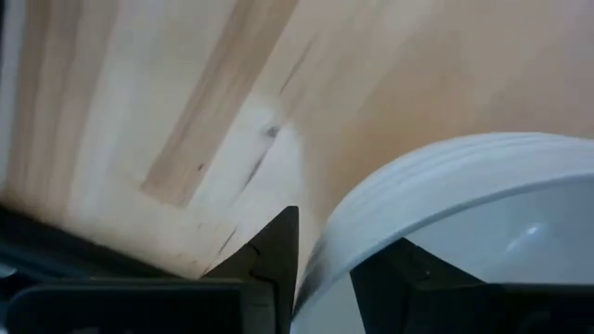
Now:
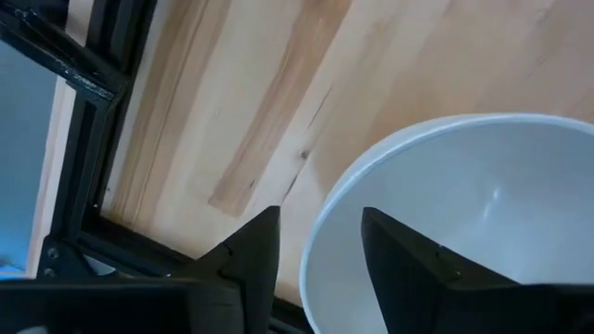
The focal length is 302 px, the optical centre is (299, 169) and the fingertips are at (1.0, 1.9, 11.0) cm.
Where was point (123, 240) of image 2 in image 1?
[25, 234]
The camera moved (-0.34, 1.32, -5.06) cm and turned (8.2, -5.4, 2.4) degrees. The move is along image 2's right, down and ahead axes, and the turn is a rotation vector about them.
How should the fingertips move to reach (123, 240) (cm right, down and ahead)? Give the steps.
Match in image 1: (25, 234)
Lens distortion: small
With the camera's turn undone = (25, 234) rotated by (-8.2, 5.4, -2.4) degrees = (66, 285)
Shift in x = 66 - 123 = -57 px
Pixels from centre = 66 - 299 = -233 px
Depth = (focal length * move right - pixels from centre * move ahead) / shift = (302 * (-0.34) - (-233) * (-5.06)) / (-57) = (-102.68 - 1178.98) / (-57) = -1281.66 / (-57) = 22.5 cm
Right of the camera = (x - centre x) * depth / focal length = (123 - 299) * 22.5 / 302 = -13.1 cm
Down from the camera = (y - centre y) * depth / focal length = (240 - 169) * 22.5 / 302 = 5.3 cm
From the fingertips = (right, down, depth) - fingertips = (-13.1, 5.3, 22.5) - (1.0, 1.9, 11.0) = (-14.1, 3.4, 11.5) cm
Would the fingertips close on that exact spot? no
